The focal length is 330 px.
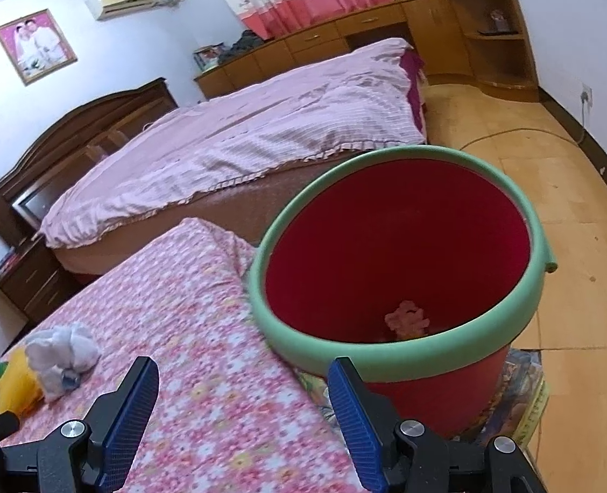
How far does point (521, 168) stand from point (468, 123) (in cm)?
63.2

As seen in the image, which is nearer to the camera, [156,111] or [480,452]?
[480,452]

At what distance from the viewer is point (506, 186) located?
0.790ft

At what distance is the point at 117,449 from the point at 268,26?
3.530m

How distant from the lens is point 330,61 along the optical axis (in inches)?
73.90

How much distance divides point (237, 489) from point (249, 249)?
41.9 centimetres

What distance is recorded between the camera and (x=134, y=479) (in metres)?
0.160

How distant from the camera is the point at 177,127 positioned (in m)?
2.091

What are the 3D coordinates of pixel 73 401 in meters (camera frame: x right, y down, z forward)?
(-0.221, 0.151, 0.242)

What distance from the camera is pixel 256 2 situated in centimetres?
266.5

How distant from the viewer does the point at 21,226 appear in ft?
5.315

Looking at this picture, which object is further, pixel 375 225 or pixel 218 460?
pixel 375 225

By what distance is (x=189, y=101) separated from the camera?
316.3cm

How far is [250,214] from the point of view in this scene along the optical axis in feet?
2.901

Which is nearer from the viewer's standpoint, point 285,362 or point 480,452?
point 480,452

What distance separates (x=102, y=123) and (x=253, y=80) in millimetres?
1551

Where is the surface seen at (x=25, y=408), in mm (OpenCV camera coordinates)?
(-302, 177, 238)

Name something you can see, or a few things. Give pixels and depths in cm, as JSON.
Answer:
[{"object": "bucket", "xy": [404, 355], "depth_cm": 15.6}, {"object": "tissue", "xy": [63, 350], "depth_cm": 25.5}]
